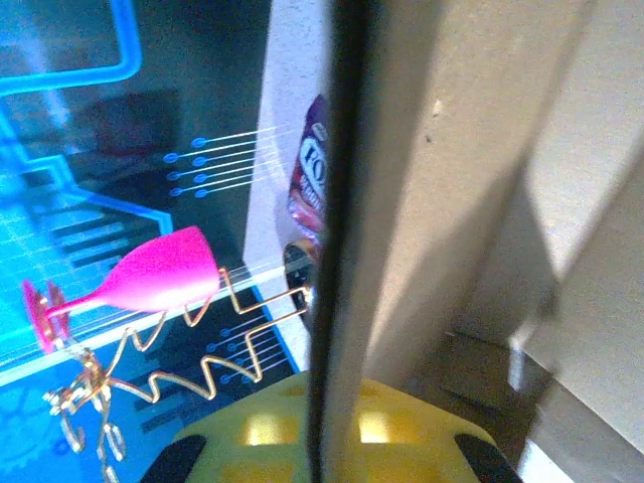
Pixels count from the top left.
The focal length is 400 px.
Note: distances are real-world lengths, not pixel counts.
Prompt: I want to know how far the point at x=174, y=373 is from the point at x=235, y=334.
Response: 14 centimeters

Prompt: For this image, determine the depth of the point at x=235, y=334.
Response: 86 centimeters

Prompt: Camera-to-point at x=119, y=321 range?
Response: 79 centimeters

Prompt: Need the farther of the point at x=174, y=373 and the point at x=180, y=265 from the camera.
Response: the point at x=174, y=373

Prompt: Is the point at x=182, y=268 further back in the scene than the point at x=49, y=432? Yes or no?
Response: no

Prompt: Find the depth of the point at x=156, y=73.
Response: 42 centimeters

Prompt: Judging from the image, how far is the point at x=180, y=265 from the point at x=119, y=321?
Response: 49 centimeters

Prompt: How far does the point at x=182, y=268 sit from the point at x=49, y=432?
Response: 55 centimeters

